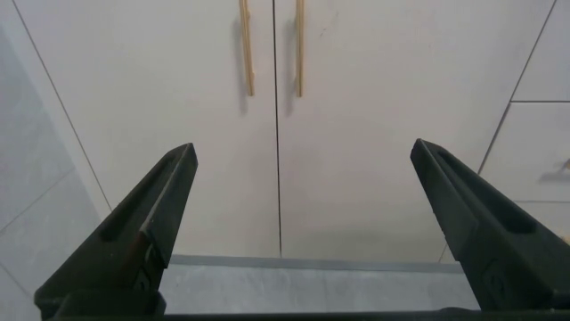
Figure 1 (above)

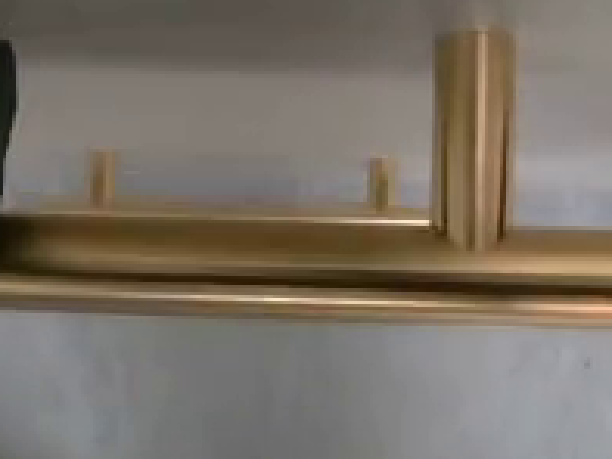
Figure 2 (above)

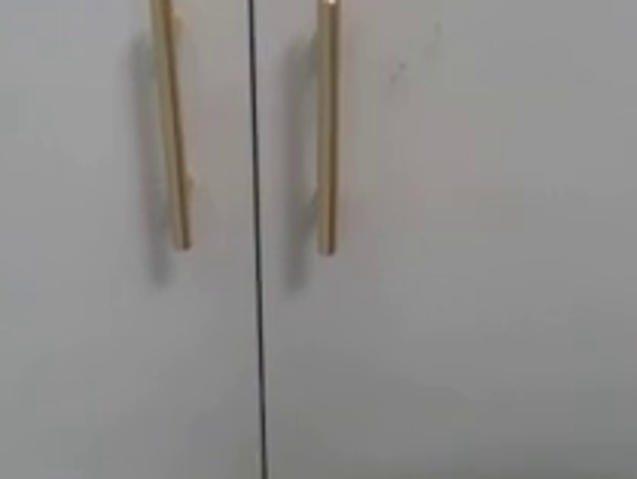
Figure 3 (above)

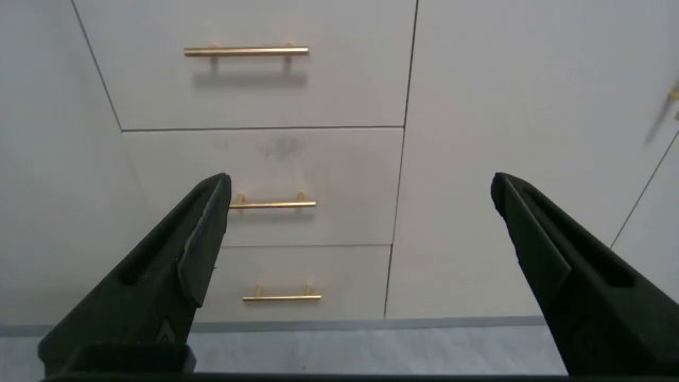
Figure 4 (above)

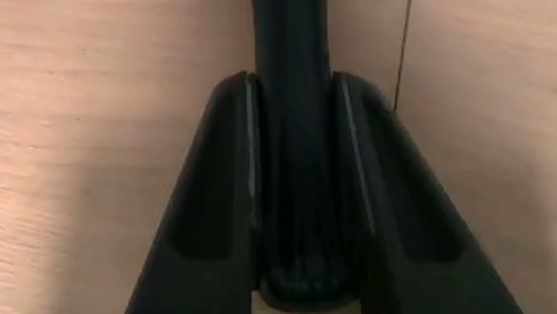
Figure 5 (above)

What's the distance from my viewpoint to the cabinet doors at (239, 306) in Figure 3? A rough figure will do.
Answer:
I'd say 605 mm.
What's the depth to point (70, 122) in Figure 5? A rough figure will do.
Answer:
It's roughly 127 mm from the lens.
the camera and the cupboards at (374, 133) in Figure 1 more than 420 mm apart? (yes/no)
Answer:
yes
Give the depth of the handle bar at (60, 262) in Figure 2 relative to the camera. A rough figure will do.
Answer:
125 mm.
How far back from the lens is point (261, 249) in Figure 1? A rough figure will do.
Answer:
About 740 mm from the camera.
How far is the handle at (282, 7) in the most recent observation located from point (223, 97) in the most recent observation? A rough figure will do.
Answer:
The distance is about 26 mm.
